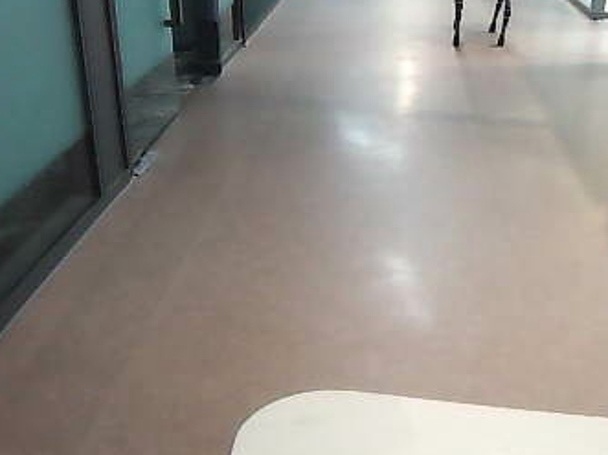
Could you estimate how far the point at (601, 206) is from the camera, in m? It's roughly 2.77 metres from the lens.
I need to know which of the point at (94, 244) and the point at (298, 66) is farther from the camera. Probably the point at (298, 66).
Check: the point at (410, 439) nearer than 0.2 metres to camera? no
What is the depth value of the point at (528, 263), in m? Estimated at 2.36 metres.
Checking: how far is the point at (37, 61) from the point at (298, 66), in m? Approximately 2.48 metres.
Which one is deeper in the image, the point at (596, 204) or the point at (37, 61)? The more distant is the point at (596, 204).
